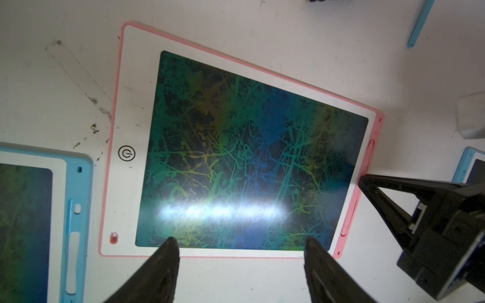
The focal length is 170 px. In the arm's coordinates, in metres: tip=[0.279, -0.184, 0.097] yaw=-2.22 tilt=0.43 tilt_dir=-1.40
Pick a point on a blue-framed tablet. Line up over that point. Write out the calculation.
Blue-framed tablet: at (46, 179)
Spot straight below the gripper: (217, 190)
Offset right in the image ≈ -0.135 m
Offset up in the image ≈ 0.023 m
Image right, in the arm's axes = (cos(yaw), sin(yaw)) = (cos(-2.22), sin(-2.22)) = (-0.605, -0.797)
Image up, in the arm's axes = (-sin(yaw), cos(yaw)) = (0.797, -0.605)
Move = offset right · image right + offset up · image up = -0.135 · (-0.605, -0.797) + 0.023 · (0.797, -0.605) = (0.100, 0.094) m
Target = tip + move = (0.279, -0.184) + (0.100, 0.094) = (0.379, -0.090) m
Distance to move = √(0.100² + 0.094²) = 0.137 m
Lined up before moving (within 0.02 m)? 0.137 ≥ 0.02, so no
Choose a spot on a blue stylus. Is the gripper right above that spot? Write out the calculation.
Blue stylus: at (416, 29)
Spot straight below the gripper: (217, 190)
Offset right in the image ≈ 0.243 m
Offset up in the image ≈ 0.167 m
Image right, in the arm's axes = (cos(yaw), sin(yaw)) = (cos(-2.22), sin(-2.22)) = (-0.605, -0.797)
Image up, in the arm's axes = (-sin(yaw), cos(yaw)) = (0.797, -0.605)
Move = offset right · image right + offset up · image up = 0.243 · (-0.605, -0.797) + 0.167 · (0.797, -0.605) = (-0.014, -0.295) m
Target = tip + move = (0.279, -0.184) + (-0.014, -0.295) = (0.265, -0.479) m
Distance to move = √((-0.014)² + (-0.295)²) = 0.295 m
Lined up (within 0.02 m)? 0.295 ≥ 0.02, so no
